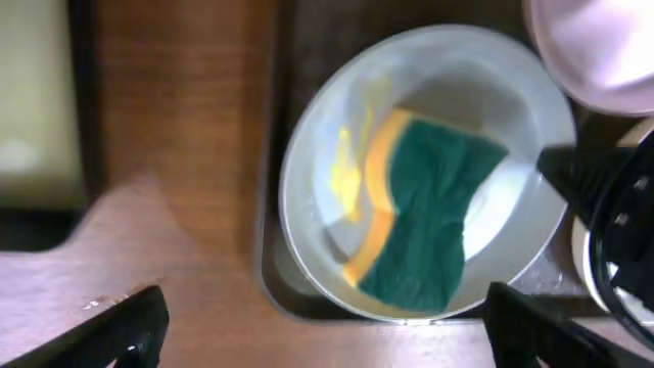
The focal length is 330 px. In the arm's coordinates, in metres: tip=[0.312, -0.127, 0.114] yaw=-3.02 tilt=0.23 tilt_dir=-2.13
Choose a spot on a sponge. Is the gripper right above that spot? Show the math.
Sponge: pixel (430, 162)
Where the gripper would land: (300, 189)
Offset right in the picture ≈ 0.068 m
Offset up in the picture ≈ 0.022 m
Picture right, in the arm's axes = (cos(yaw), sin(yaw)) = (cos(-3.02), sin(-3.02)) = (-0.993, -0.121)
Picture up, in the arm's axes = (-sin(yaw), cos(yaw)) = (0.121, -0.993)
Move = offset right × picture right + offset up × picture up = 0.068 × (-0.993, -0.121) + 0.022 × (0.121, -0.993) = (-0.065, -0.030) m
Goal = tip + move = (0.312, -0.127) + (-0.065, -0.030) = (0.247, -0.157) m
Distance to move = √((-0.065)² + (-0.030)²) = 0.072 m
Lined up (within 0.02 m)? 0.072 ≥ 0.02, so no
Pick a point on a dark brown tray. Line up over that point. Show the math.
Dark brown tray: pixel (325, 30)
Where the gripper would land: (300, 189)
Offset right in the picture ≈ 0.015 m
Offset up in the picture ≈ 0.092 m
Picture right, in the arm's axes = (cos(yaw), sin(yaw)) = (cos(-3.02), sin(-3.02)) = (-0.993, -0.121)
Picture up, in the arm's axes = (-sin(yaw), cos(yaw)) = (0.121, -0.993)
Move = offset right × picture right + offset up × picture up = 0.015 × (-0.993, -0.121) + 0.092 × (0.121, -0.993) = (-0.004, -0.093) m
Goal = tip + move = (0.312, -0.127) + (-0.004, -0.093) = (0.308, -0.220) m
Distance to move = √((-0.004)² + (-0.093)²) = 0.093 m
Lined up to begin with (within 0.02 m)? 0.093 ≥ 0.02, so no
